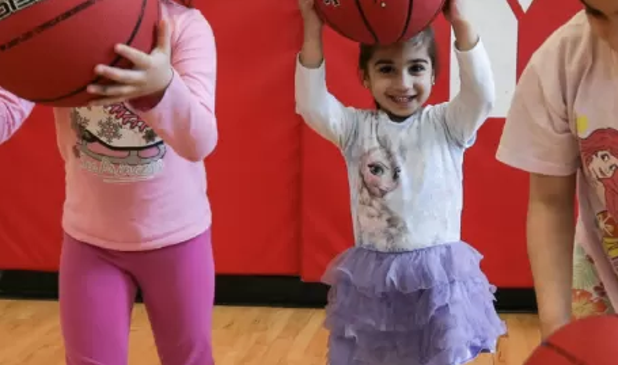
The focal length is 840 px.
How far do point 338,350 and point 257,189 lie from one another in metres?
1.60

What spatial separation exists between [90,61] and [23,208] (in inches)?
99.1

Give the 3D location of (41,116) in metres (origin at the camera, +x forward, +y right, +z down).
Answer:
(3.60, -1.10, -0.28)

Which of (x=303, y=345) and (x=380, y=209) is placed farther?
(x=303, y=345)

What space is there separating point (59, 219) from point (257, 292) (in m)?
0.89

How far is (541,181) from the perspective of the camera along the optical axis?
1467 millimetres

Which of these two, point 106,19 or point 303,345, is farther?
point 303,345

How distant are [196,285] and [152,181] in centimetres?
24

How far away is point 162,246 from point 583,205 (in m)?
0.85

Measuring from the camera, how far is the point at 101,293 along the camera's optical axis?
1747 mm

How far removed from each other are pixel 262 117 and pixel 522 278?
1.27 metres

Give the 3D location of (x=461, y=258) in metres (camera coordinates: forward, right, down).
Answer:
(1.99, 0.36, 0.18)

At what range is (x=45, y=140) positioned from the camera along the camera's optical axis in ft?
11.8

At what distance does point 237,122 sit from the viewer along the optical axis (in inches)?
137

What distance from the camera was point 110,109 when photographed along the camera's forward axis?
175cm

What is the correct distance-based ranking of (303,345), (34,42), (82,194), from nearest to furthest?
(34,42) → (82,194) → (303,345)

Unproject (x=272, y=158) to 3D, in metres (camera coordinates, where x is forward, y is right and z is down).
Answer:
(3.50, -0.15, -0.10)

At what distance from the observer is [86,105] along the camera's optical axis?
4.67 ft

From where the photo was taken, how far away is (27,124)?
359 cm

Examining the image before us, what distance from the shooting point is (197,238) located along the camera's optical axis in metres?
1.81

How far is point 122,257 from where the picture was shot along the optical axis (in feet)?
5.78

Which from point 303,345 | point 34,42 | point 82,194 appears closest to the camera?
point 34,42
